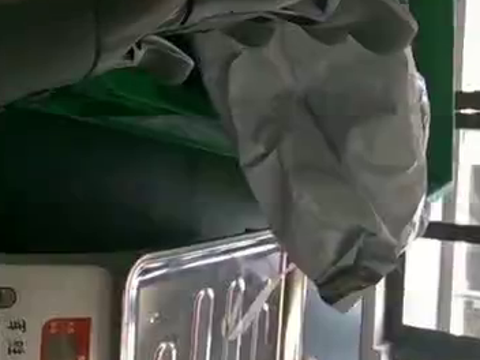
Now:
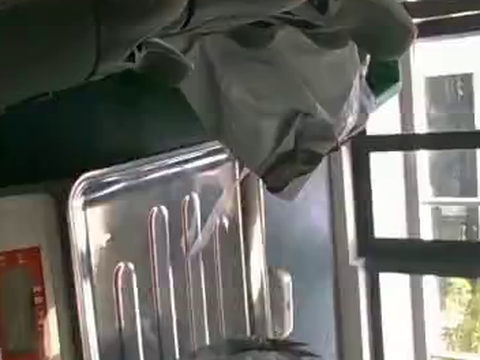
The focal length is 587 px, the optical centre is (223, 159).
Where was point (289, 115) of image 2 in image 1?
[353, 231]
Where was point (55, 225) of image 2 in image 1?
[108, 299]
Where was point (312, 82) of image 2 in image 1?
[379, 201]
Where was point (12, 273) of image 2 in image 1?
[61, 341]
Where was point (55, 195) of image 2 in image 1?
[113, 270]
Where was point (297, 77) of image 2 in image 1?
[365, 194]
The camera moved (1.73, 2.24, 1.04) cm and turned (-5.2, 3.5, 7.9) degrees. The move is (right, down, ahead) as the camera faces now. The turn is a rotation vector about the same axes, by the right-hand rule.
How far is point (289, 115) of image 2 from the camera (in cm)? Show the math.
Same point in image 1: (353, 231)
Lens distortion: small
Corrected for the turn = (353, 231) rotated by (5.2, -3.5, -7.9) degrees = (320, 161)
Disparity in y = 161 - 115 = 46 px
Pixels from centre = 161 - 159 = 2 px
Depth = (focal length * move down - pixels from centre * move ahead) / disparity = (587 * 2.24 - 2 * 1.04) / 46 = (1314.88 - 2.08) / 46 = 1312.8 / 46 = 28.5 cm
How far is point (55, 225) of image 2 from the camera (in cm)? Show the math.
Same point in image 1: (108, 299)
Lens distortion: small
Corrected for the turn = (108, 299) rotated by (5.2, -3.5, -7.9) degrees = (90, 262)
Disparity in y = 262 - 225 = 37 px
Pixels from centre = 262 - 159 = 103 px
Depth = (focal length * move down - pixels from centre * move ahead) / disparity = (587 * 2.24 - 103 * 1.04) / 37 = (1314.88 - 107.12) / 37 = 1207.76 / 37 = 32.6 cm
